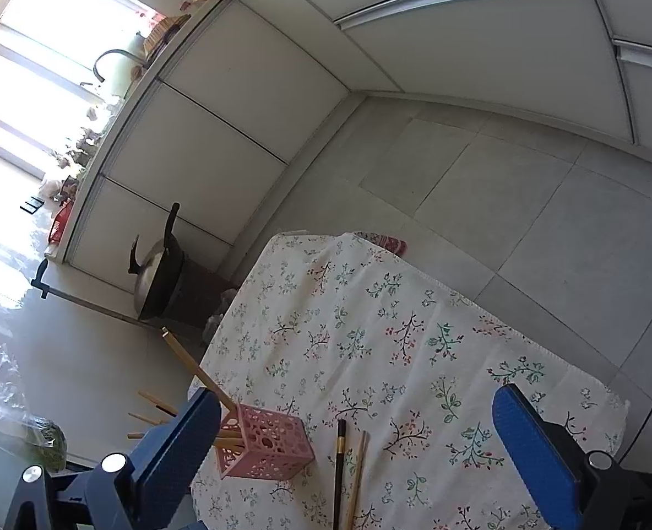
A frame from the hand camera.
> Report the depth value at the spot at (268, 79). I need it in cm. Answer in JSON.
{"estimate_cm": 112.6}
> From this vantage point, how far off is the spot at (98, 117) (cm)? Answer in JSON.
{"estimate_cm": 136.3}
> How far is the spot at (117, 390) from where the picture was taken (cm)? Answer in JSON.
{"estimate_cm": 82.9}
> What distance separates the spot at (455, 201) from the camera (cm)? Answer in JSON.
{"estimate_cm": 73.5}
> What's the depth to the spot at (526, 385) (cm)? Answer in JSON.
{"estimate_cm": 23.5}
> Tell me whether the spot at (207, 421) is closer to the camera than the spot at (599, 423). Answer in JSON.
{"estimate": true}
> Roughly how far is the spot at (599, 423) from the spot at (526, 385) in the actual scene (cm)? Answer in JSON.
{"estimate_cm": 7.5}
